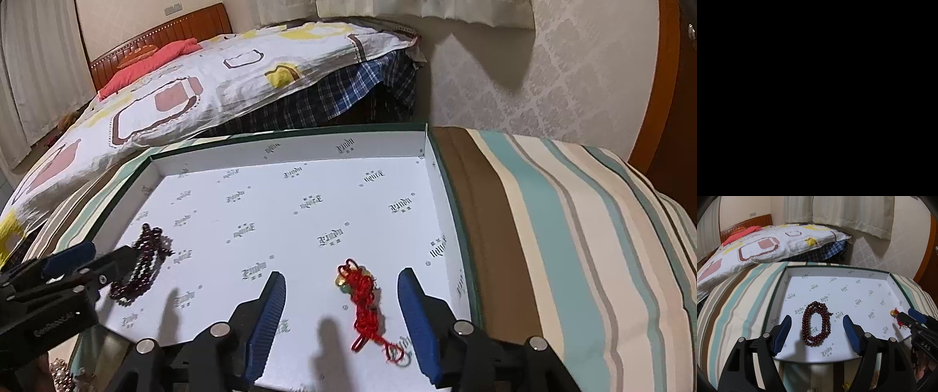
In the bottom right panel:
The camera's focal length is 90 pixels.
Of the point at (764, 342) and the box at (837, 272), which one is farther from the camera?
the box at (837, 272)

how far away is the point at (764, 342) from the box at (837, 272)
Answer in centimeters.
22.8 cm

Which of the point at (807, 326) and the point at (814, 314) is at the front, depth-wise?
the point at (807, 326)

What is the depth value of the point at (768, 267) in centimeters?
30.2 cm

